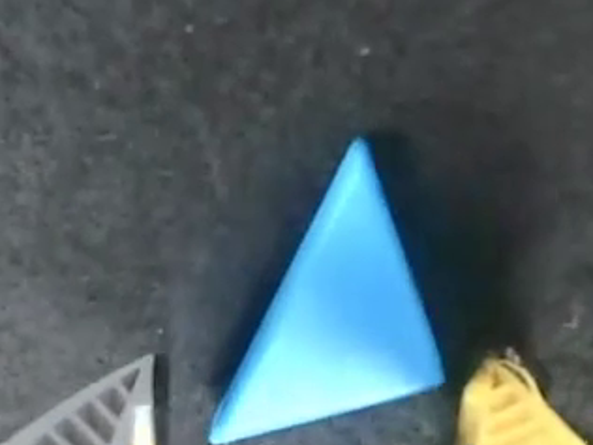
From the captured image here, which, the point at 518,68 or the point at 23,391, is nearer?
the point at 518,68

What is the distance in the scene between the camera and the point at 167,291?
0.380 ft

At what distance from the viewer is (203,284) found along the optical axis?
115 mm

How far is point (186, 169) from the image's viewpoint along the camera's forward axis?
0.109 metres

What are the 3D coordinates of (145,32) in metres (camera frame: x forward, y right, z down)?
(0.103, -0.018, -0.023)

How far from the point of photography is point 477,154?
105 mm

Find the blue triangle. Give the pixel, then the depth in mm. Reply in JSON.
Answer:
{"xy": [338, 310], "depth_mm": 112}

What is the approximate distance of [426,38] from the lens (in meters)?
0.101

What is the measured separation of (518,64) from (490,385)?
0.136 ft

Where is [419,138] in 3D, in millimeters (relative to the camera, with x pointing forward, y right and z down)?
(105, 15, -10)

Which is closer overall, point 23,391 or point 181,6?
point 181,6

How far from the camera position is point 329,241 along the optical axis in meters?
0.109

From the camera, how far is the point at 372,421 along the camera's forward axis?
0.390 feet

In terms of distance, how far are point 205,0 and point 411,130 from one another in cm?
2.9

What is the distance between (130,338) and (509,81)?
0.060 m

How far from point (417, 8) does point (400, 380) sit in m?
0.048

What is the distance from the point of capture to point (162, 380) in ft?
0.398
